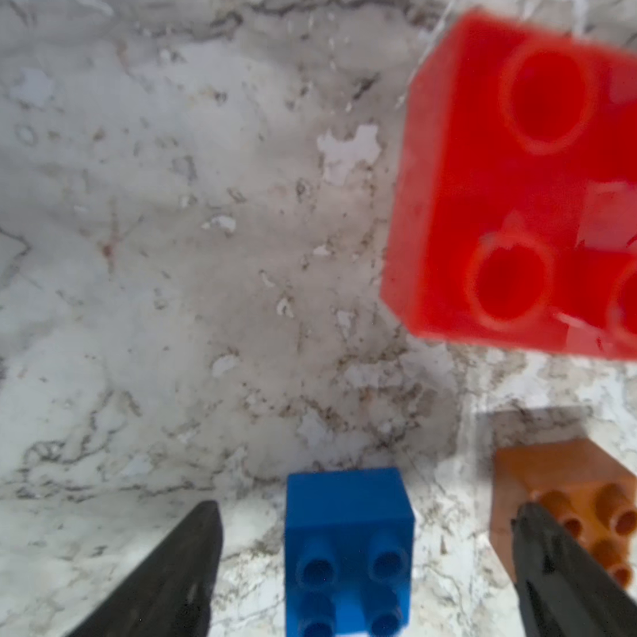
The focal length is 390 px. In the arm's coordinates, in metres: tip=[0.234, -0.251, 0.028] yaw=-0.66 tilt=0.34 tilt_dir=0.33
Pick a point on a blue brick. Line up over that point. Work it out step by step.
Blue brick: at (346, 544)
Going straight down, the gripper lands at: (364, 517)
Gap right in the picture ≈ -0.006 m
Gap up in the picture ≈ -0.002 m
Picture right, in the arm's axes = (cos(yaw), sin(yaw)) = (cos(-0.66), sin(-0.66)) = (0.790, -0.613)
Picture up, in the arm's axes = (-sin(yaw), cos(yaw)) = (0.613, 0.790)
Move = gap right × picture right + gap up × picture up = -0.006 × (0.790, -0.613) + (-0.002) × (0.613, 0.790) = (-0.006, 0.002) m
New position = tip + move = (0.234, -0.251) + (-0.006, 0.002) = (0.228, -0.249) m
Length of the move = √((-0.006)² + 0.002²) = 0.006 m
Lined up before moving (within 0.02 m)? 0.006 < 0.02, so yes
